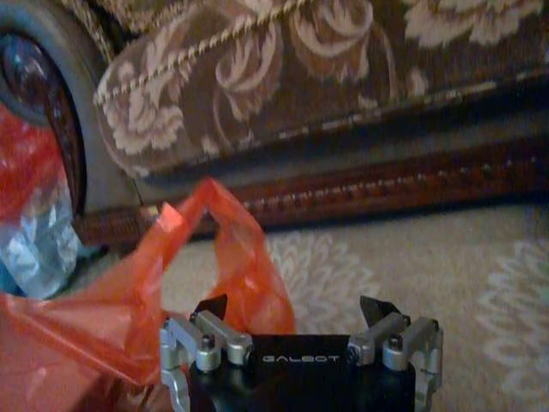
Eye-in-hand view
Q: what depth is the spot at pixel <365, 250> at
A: 0.694 metres, roughly.
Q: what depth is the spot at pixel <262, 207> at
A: 0.712 metres, roughly.
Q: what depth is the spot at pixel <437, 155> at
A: 0.585 metres, roughly.
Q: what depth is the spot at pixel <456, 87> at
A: 0.441 metres, roughly.
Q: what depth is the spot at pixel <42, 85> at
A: 0.679 metres, roughly.
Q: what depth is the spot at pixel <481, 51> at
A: 0.418 metres, roughly.
